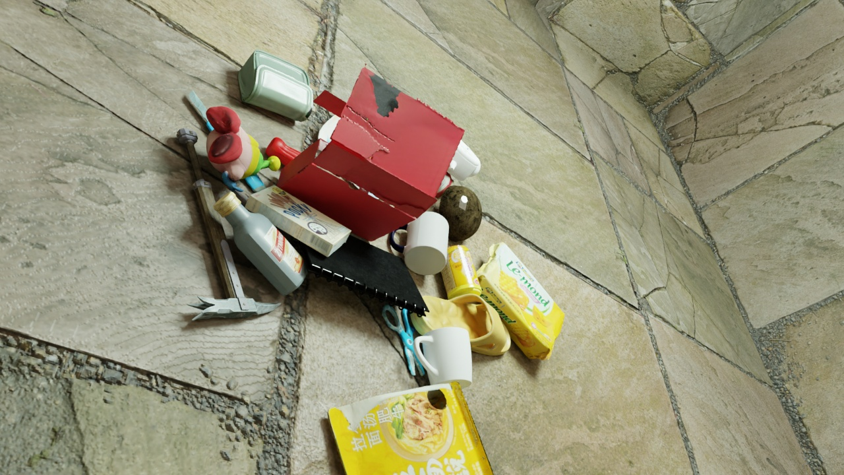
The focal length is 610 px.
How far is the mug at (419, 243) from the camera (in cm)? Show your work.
Edges: (427, 211), (426, 275)
Actual size ≈ 12.3 cm
Size in the image = sqrt((427 - 426)^2 + (275 - 211)^2) = 64 px
Distance from the camera = focal length * actual size / size in the image = 610 * 12.3 / 64 = 117.2 cm
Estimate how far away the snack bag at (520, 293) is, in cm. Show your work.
Edges: (482, 264), (552, 350)
Actual size ≈ 23.4 cm
Size in the image = sqrt((552 - 482)^2 + (350 - 264)^2) = 111 px
Distance from the camera = focal length * actual size / size in the image = 610 * 23.4 / 111 = 128.6 cm
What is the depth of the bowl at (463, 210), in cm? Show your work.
Edges: (460, 185), (460, 241)
Actual size ≈ 12.0 cm
Size in the image = 241 - 185 = 56 px
Distance from the camera = focal length * actual size / size in the image = 610 * 12.0 / 56 = 130.7 cm
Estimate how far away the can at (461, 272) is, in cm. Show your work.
Edges: (452, 245), (464, 294)
Actual size ≈ 9.9 cm
Size in the image = sqrt((464 - 452)^2 + (294 - 245)^2) = 50 px
Distance from the camera = focal length * actual size / size in the image = 610 * 9.9 / 50 = 120.8 cm
